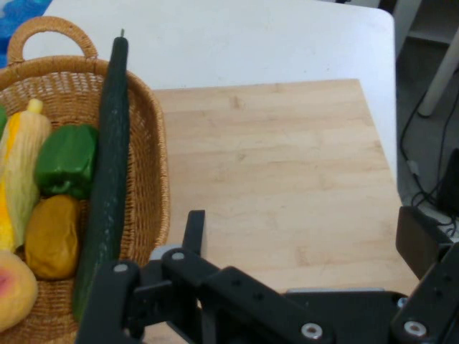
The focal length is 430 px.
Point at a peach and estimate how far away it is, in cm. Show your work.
Location: (13, 287)
Edge pixels: (19, 257), (19, 322)
Apparent size = 322 − 257 = 65 px
Actual size ≈ 6.2 cm
Depth = focal length × actual size / apparent size = 430 × 6.2 / 65 = 41.0 cm
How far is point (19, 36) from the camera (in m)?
0.547
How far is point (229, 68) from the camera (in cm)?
67.9
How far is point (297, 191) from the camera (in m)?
0.543
